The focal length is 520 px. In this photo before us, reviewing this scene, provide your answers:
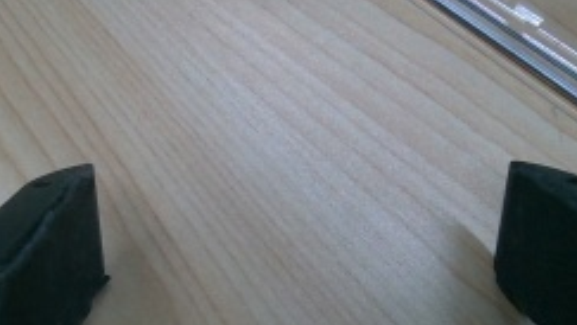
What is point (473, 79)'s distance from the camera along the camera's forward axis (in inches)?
5.06

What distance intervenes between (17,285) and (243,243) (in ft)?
0.17

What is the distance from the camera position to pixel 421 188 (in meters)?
0.11

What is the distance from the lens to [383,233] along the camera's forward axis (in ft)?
0.35

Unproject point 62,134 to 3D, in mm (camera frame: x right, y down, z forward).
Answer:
(-51, -7, 114)

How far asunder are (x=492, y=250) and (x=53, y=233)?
8.4cm

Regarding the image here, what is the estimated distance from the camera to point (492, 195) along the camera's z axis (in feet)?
0.37

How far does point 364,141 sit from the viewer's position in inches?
4.66

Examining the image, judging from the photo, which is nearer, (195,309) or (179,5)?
(195,309)

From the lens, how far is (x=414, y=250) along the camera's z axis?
4.21 inches

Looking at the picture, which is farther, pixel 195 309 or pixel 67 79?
pixel 67 79

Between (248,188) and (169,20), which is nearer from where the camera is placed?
(248,188)

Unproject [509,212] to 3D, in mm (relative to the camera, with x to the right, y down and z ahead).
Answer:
(36, 8, 87)

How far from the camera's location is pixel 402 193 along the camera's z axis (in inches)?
4.44

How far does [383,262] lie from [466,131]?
0.04 metres

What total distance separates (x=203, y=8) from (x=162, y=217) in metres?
0.06

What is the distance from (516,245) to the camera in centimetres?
8.6

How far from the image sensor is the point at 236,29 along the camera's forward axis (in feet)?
0.43

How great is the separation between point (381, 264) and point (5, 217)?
6.9cm

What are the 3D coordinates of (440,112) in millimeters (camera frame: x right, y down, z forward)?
(35, -12, 123)
